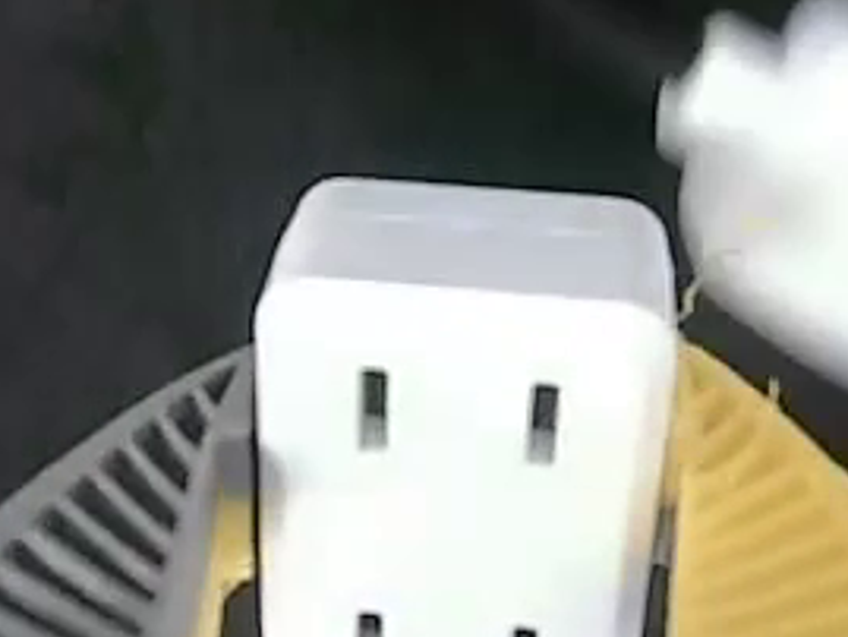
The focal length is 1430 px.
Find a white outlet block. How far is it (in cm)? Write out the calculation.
Position in the image: (464, 342)
Opposite edges: (261, 486), (654, 513)
Size in pixels = √((654 − 261)² + (513 − 486)²) = 394 px
Physical size ≈ 3.1 cm
Depth = focal length × physical size / size in pixels = 1430 × 3.1 / 394 = 11.3 cm
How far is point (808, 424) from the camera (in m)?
0.168
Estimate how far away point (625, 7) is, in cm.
14.2
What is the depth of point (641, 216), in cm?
11.8
